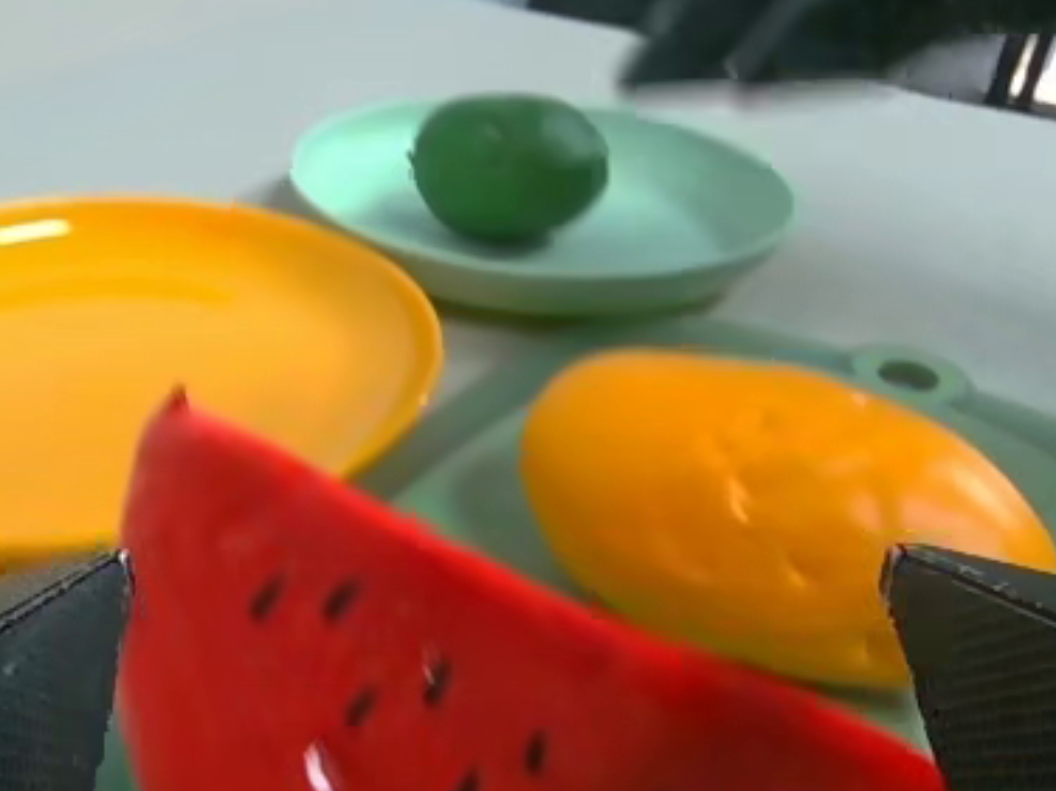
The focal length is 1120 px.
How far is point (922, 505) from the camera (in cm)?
20.7
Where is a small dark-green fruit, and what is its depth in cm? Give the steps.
Position in the image: (511, 164)
Opposite edges: (412, 173), (609, 173)
Size in the image = 609 - 412 = 197 px
True size: about 7.0 cm
Distance from the camera = focal length * true size / size in the image = 1120 * 7.0 / 197 = 39.8 cm
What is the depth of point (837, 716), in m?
0.11
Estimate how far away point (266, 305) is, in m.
0.36
